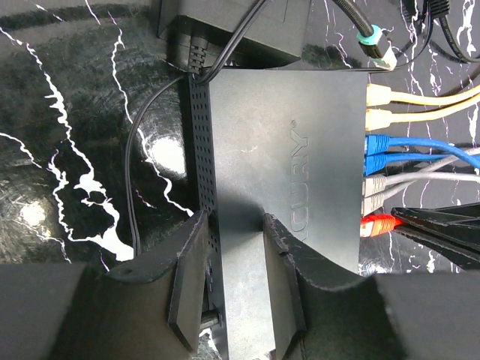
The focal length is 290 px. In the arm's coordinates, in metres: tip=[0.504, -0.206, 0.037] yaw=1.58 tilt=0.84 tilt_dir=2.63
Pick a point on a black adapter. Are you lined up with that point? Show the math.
Black adapter: at (272, 43)
Where the gripper would land, going straight down: (237, 220)
Error right in the picture: about 0.005 m
Error up in the picture: about 0.081 m
Picture right, in the arm's axes = (cos(yaw), sin(yaw)) = (cos(1.58), sin(1.58)) = (-0.009, 1.000)
Picture up, in the arm's axes = (-sin(yaw), cos(yaw)) = (-1.000, -0.009)
Move = error right * picture right + error up * picture up = 0.005 * (-0.009, 1.000) + 0.081 * (-1.000, -0.009) = (-0.081, 0.004) m
New position = tip + move = (0.504, -0.206) + (-0.081, 0.004) = (0.423, -0.202) m
Distance to move = sqrt((-0.081)^2 + 0.004^2) = 0.081 m
Lined up (within 0.02 m)? 0.081 >= 0.02, so no
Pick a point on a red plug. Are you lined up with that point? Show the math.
Red plug: at (373, 225)
Where the gripper would land, going straight down: (237, 220)
Error right in the picture: about 0.109 m
Error up in the picture: about -0.018 m
Picture right, in the arm's axes = (cos(yaw), sin(yaw)) = (cos(1.58), sin(1.58)) = (-0.009, 1.000)
Picture up, in the arm's axes = (-sin(yaw), cos(yaw)) = (-1.000, -0.009)
Move = error right * picture right + error up * picture up = 0.109 * (-0.009, 1.000) + (-0.018) * (-1.000, -0.009) = (0.017, 0.109) m
New position = tip + move = (0.504, -0.206) + (0.017, 0.109) = (0.521, -0.097) m
Distance to move = sqrt(0.017^2 + 0.109^2) = 0.110 m
Lined up (within 0.02 m)? 0.110 >= 0.02, so no
